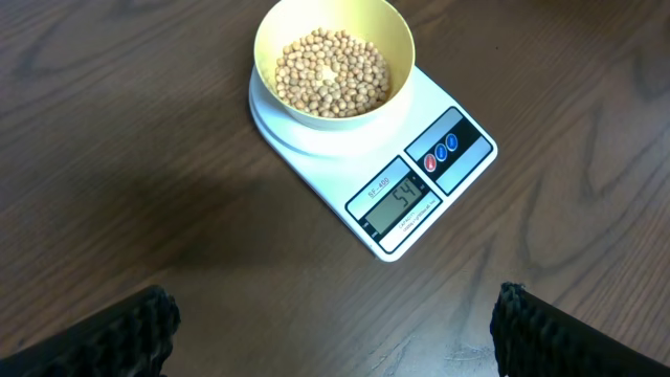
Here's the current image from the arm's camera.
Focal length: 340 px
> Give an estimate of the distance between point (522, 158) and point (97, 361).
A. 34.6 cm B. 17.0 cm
A
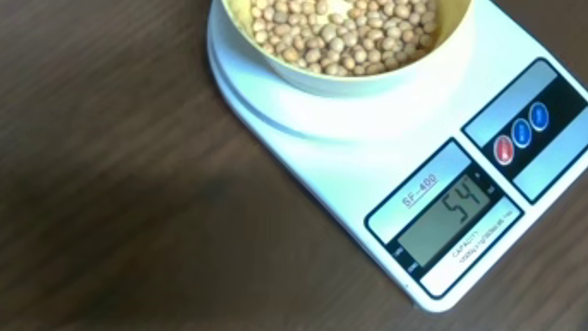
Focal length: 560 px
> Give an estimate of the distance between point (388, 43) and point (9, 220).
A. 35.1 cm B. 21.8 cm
B
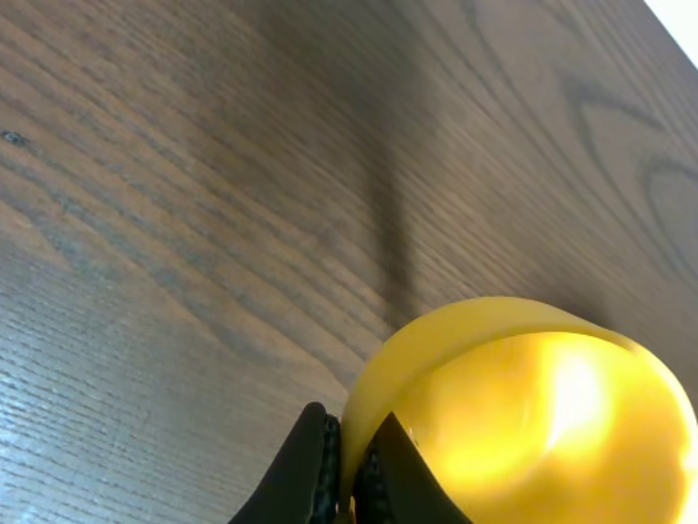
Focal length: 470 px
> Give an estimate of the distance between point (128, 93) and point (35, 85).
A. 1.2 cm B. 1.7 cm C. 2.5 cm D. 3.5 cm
D
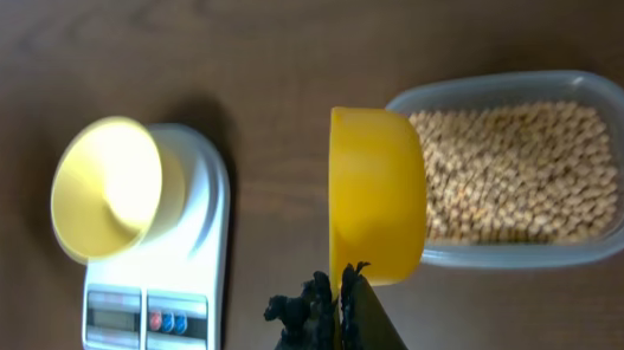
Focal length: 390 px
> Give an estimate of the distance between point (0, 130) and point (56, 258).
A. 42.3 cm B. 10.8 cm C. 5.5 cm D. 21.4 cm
D
